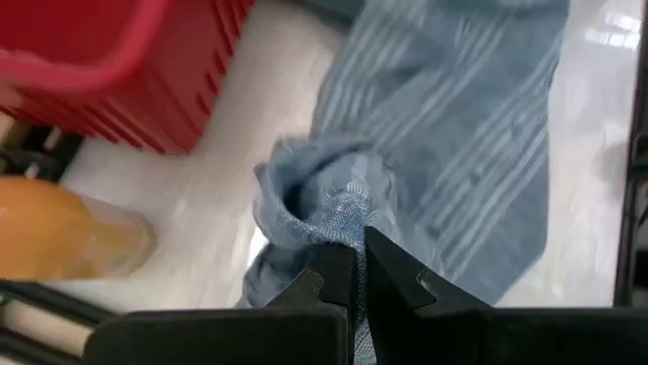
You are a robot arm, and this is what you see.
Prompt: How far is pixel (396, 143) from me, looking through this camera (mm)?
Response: 424 mm.

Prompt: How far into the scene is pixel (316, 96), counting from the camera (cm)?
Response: 46.1 cm.

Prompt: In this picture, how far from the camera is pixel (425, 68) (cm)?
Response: 45.3 cm.

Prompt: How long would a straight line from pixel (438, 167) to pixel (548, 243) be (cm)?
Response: 17.0 cm.

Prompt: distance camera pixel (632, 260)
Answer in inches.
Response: 16.3 in.

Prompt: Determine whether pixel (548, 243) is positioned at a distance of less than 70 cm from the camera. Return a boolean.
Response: True

